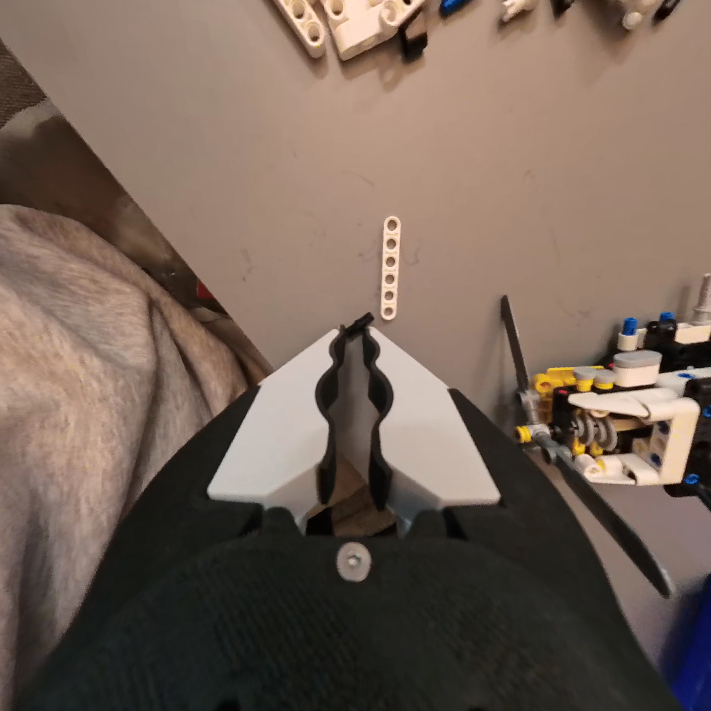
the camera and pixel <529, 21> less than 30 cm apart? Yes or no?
yes
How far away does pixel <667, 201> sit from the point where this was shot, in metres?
0.137 m or so.
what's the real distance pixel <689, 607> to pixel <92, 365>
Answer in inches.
Around 17.9 in.
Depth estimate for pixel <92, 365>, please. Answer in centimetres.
That's 14.5 cm.
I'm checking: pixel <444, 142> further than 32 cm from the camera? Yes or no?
no
